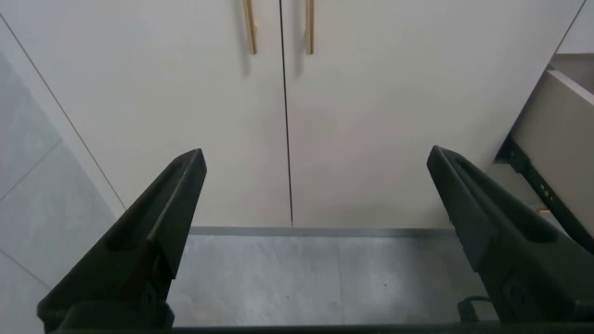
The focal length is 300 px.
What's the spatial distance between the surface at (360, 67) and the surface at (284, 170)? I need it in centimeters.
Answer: 25.2 cm.
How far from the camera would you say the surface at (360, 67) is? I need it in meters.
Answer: 0.464 m.
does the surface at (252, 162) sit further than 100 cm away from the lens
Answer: No.
